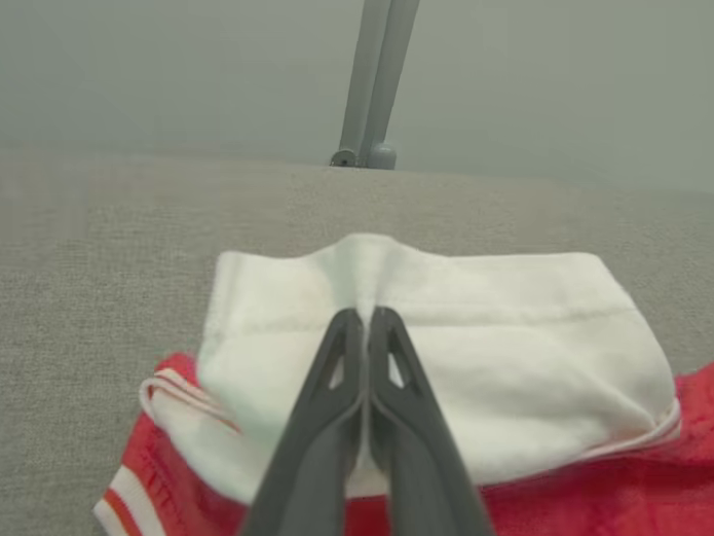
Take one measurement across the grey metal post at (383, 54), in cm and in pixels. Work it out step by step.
True size ≈ 6.7 cm
Opposite edges: (354, 49), (405, 58)
Apparent size = sqrt((405 - 354)^2 + (58 - 49)^2) = 52 px
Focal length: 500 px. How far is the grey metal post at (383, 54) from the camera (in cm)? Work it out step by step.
Distance = focal length * true size / apparent size = 500 * 6.7 / 52 = 64.4 cm
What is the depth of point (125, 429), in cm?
18.5
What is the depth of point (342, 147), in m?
0.688
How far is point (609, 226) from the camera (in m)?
0.383
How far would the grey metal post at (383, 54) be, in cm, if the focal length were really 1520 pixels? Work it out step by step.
Distance = focal length * true size / apparent size = 1520 * 6.7 / 52 = 195.8 cm
